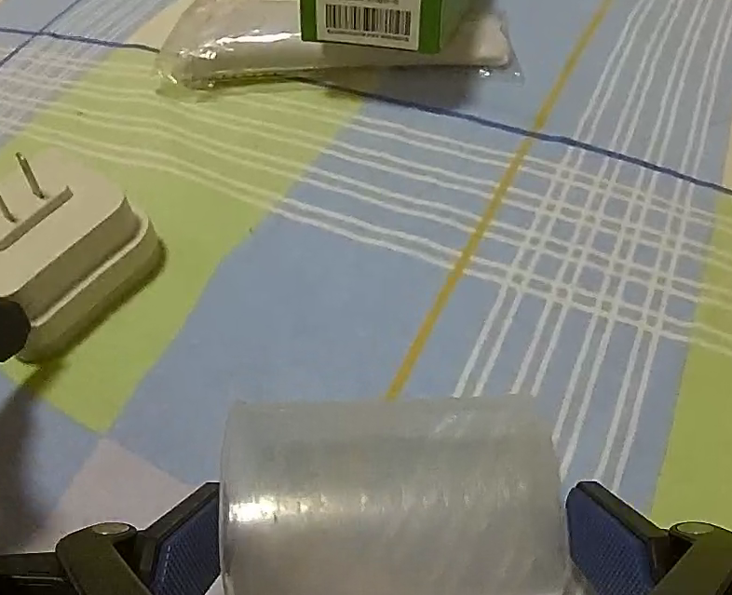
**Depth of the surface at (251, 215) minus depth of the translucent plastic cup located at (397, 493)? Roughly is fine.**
From the viewpoint, the surface at (251, 215) is farther than the translucent plastic cup located at (397, 493) by approximately 12cm.

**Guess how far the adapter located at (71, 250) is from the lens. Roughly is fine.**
The adapter located at (71, 250) has a depth from the camera of 20cm.

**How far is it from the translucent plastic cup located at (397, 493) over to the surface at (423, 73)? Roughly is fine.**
The 3D distance between the translucent plastic cup located at (397, 493) and the surface at (423, 73) comes to 21cm.

